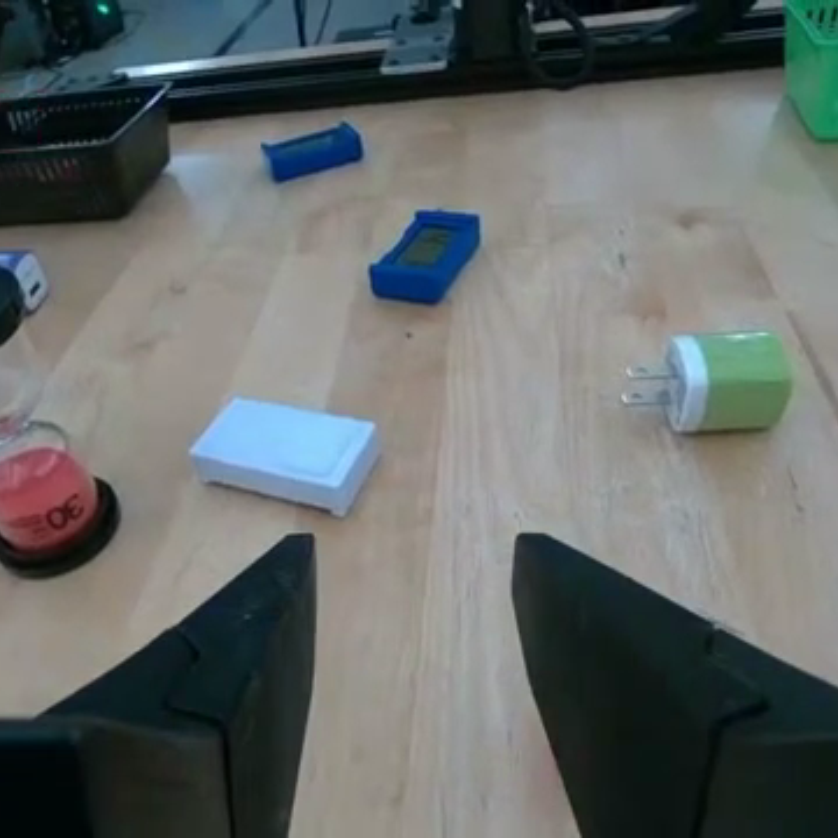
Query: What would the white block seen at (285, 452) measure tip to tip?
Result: In real life, the white block seen at (285, 452) is about 62 mm long.
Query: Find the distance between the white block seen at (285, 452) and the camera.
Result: The white block seen at (285, 452) is at a depth of 266 mm.
